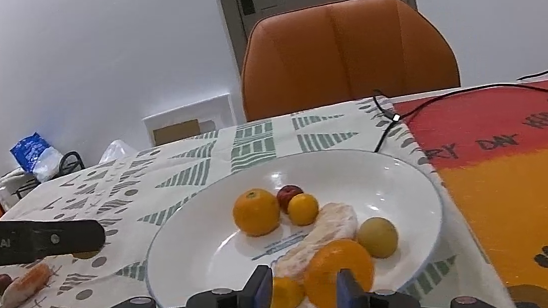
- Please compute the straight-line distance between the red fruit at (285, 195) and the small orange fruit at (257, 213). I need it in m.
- About 0.032 m
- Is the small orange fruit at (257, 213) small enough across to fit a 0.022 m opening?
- No
